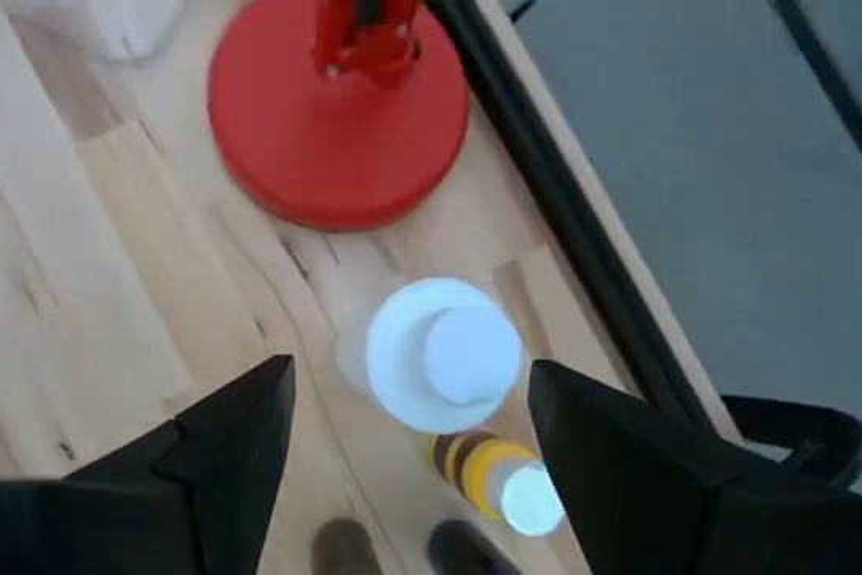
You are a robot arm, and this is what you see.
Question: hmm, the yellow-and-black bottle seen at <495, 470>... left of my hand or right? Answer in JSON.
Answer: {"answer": "right"}

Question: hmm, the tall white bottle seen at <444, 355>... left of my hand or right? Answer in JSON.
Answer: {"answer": "right"}

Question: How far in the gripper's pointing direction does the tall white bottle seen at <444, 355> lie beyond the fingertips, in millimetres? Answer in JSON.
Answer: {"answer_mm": 35}

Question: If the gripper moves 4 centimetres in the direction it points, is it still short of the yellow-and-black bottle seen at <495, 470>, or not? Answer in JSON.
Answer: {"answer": true}

